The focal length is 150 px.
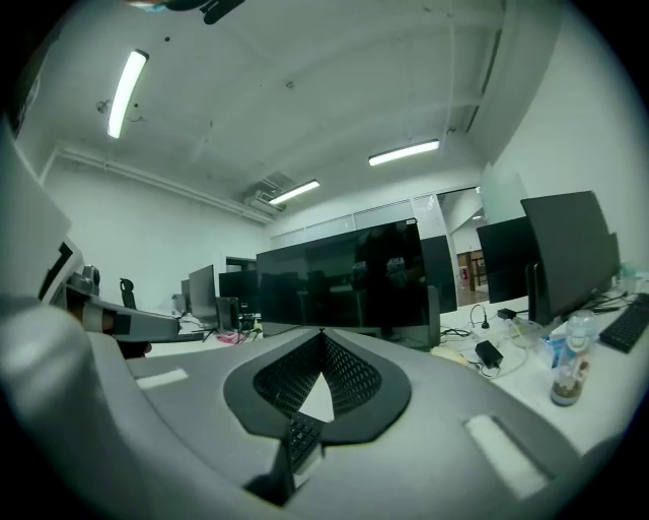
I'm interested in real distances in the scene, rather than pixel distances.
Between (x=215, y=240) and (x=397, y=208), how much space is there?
373.0 centimetres

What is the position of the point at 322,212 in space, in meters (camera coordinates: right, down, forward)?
(-0.062, -0.943, 3.388)

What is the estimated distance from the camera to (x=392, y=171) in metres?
2.761

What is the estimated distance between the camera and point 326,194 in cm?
338.9

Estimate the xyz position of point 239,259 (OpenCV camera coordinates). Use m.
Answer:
(-2.056, 0.119, 3.388)

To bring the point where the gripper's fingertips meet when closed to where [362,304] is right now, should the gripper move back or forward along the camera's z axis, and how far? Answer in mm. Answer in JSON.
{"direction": "forward", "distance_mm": 304}

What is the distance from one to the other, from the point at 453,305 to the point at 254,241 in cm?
407.7

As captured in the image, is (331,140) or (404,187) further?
(404,187)

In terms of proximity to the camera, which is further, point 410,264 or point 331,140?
point 331,140

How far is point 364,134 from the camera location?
2404 mm

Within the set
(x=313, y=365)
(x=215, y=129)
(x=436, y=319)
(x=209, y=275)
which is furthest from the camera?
(x=215, y=129)

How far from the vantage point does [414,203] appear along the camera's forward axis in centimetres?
256.1

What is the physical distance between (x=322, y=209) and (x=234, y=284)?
2.651 meters

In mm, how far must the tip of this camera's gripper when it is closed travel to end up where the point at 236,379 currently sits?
66

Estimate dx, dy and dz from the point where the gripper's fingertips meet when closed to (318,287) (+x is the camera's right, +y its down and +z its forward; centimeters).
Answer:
(-1.4, 5.2, 36.8)

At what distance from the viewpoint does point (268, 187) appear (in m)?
3.535

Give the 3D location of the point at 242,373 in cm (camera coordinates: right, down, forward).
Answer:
(-3.6, 5.1, 5.1)

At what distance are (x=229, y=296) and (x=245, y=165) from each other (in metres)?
2.673

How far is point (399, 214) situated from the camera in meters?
2.675

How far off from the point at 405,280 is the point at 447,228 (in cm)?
293.0

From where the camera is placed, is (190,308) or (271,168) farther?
(271,168)

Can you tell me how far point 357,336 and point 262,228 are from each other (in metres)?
4.423

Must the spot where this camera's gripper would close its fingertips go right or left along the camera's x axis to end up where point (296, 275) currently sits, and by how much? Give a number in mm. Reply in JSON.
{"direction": "left", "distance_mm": 93}

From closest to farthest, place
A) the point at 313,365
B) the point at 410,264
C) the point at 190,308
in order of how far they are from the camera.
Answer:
the point at 313,365 < the point at 410,264 < the point at 190,308

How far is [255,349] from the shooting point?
0.234ft

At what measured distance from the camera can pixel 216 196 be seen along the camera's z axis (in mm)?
2522

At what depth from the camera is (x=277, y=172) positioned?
10.497 feet
